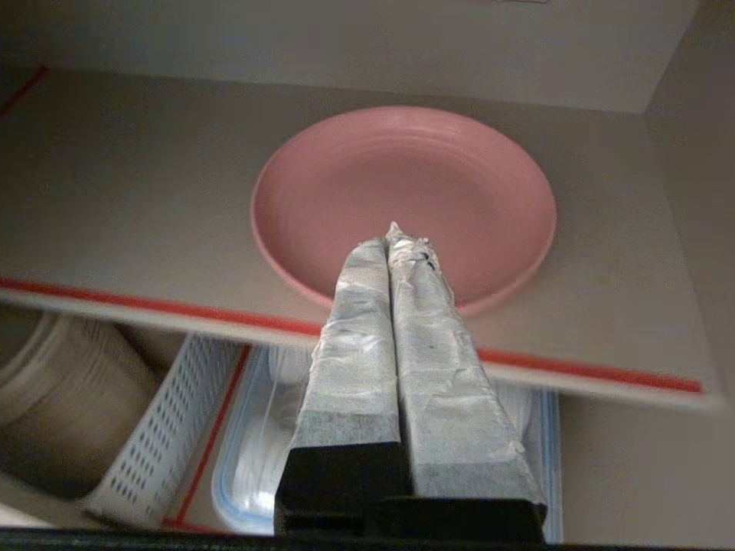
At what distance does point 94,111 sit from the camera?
457mm

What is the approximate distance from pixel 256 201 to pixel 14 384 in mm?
258

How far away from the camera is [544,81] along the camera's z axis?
42.6 centimetres

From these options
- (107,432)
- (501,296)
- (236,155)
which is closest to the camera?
(501,296)

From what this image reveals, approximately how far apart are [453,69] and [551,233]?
19.5cm

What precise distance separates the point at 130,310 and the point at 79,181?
0.514 feet

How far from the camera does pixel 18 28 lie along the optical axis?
1.500ft

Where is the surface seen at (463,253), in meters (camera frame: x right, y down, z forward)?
(0.066, -0.015, 0.342)

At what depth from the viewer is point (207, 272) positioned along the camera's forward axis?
1.124 feet

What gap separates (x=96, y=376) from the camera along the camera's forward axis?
0.467 meters

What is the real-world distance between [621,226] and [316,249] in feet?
0.711

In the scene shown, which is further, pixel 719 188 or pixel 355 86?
pixel 355 86

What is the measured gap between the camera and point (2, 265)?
356mm

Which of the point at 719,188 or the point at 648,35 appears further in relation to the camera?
the point at 648,35

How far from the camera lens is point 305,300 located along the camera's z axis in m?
0.324

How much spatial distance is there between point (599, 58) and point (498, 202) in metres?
0.160

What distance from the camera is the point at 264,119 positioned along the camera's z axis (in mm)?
441

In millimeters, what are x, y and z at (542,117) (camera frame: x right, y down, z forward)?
(154, -139, 439)

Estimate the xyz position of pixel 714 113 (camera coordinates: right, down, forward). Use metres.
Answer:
(0.214, -0.100, 0.310)

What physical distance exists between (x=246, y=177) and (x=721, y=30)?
1.122ft

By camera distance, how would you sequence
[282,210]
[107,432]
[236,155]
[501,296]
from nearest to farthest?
[501,296] → [282,210] → [236,155] → [107,432]

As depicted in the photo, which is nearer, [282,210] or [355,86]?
[282,210]

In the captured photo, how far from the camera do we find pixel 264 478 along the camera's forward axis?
1.470ft
